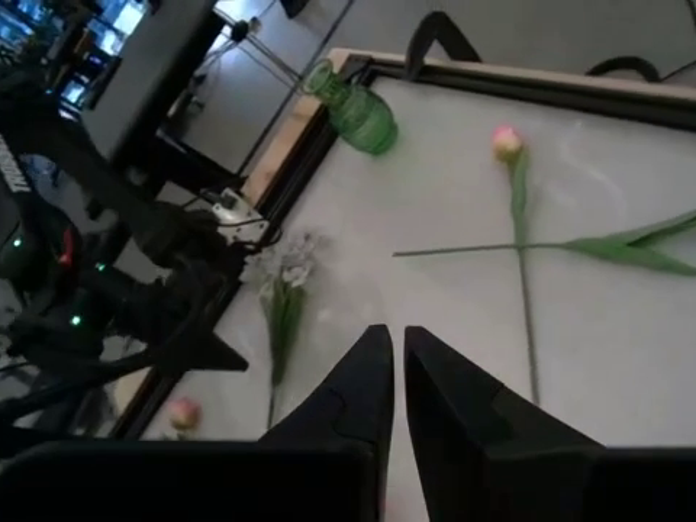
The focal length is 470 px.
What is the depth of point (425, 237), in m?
0.53
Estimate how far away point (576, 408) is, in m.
0.36
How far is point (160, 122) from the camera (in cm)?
105.0
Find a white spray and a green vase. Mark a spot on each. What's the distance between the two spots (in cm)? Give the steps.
White spray: pixel (286, 283), depth: about 66.1 cm
Green vase: pixel (355, 112), depth: about 58.7 cm
Difference in the image plane: about 23.6 cm
Depth difference = 66.1 - 58.7 = 7.4 cm
Total distance = sqrt(difference in the image plane^2 + depth difference^2) = sqrt(23.6^2 + 7.4^2) = 24.7 cm
